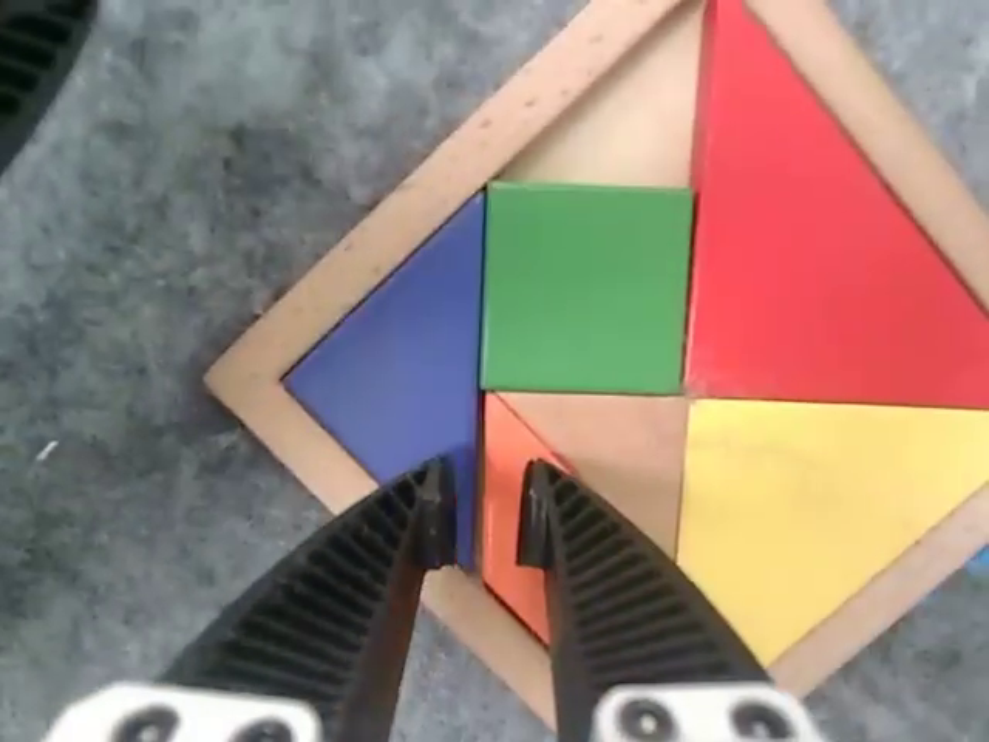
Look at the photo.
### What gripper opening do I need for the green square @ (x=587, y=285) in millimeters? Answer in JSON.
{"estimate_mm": 36}

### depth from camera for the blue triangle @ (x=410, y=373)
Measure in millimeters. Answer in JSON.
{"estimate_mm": 127}

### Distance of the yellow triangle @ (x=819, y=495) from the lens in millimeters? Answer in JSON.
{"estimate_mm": 129}

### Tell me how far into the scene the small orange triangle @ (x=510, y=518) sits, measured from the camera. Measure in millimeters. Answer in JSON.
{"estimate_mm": 129}

